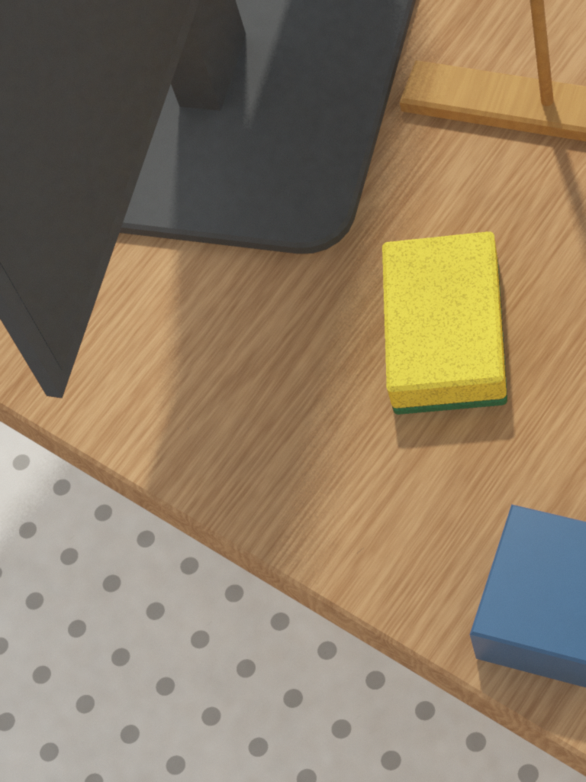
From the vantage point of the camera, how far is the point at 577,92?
1023 millimetres

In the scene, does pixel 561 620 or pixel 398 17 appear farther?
pixel 398 17

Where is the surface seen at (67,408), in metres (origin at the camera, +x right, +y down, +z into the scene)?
(-0.119, 0.009, 0.997)

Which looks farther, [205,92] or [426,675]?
[205,92]

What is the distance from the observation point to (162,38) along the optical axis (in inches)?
36.81

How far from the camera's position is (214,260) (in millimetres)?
1027

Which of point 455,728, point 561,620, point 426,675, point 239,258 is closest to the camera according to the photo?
point 561,620

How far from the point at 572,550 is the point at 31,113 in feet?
1.030

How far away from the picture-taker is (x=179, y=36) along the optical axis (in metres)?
0.959

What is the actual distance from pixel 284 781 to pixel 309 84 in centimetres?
72.6

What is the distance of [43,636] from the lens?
1695mm

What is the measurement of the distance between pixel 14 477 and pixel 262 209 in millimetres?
815

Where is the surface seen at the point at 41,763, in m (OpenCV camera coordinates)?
(-0.217, 0.322, 1.636)

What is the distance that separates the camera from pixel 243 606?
167.3cm

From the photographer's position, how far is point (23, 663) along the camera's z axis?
1685 millimetres

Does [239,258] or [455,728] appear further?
[455,728]

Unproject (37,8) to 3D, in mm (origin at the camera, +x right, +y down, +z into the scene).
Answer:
(-107, -160, 793)

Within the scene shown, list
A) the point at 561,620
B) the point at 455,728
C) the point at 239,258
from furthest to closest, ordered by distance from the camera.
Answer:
the point at 455,728 > the point at 239,258 > the point at 561,620

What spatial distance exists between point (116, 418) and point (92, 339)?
0.052 m

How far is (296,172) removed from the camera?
1033 millimetres

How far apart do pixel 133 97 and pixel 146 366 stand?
0.158 meters

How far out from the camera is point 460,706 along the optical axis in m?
1.593
